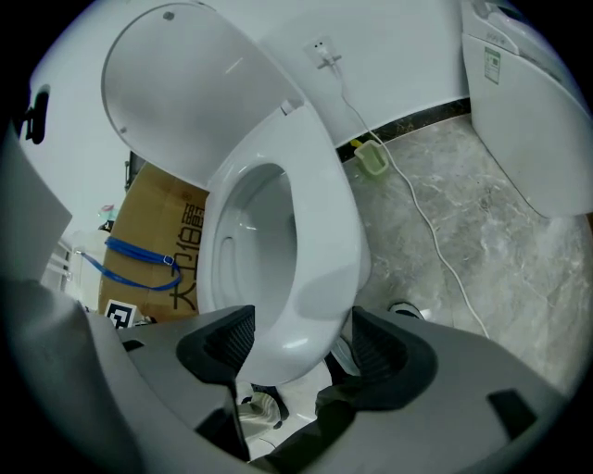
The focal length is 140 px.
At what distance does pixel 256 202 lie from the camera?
375 mm

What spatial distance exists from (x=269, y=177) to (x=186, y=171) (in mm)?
234

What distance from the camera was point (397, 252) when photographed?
41.0 cm

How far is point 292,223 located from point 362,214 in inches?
11.39

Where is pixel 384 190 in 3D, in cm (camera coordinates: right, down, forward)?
(33.8, -18.8, 48.2)

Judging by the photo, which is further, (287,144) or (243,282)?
(243,282)

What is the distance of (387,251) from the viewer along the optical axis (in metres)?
0.43

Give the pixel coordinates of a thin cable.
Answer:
(434, 233)

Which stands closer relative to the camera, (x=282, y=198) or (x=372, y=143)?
(x=282, y=198)

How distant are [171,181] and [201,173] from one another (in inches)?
7.05

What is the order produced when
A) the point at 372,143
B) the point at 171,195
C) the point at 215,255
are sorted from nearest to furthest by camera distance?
the point at 215,255
the point at 171,195
the point at 372,143

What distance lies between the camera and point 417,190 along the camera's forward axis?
1.323 feet

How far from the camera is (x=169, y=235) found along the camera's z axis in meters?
0.33

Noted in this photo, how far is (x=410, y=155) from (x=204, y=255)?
79.6 cm

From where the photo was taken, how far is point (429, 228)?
0.36 m

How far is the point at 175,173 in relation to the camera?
0.954 feet

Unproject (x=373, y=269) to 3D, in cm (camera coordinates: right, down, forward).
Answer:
(26.1, 10.9, 44.6)

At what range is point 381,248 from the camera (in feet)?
1.47
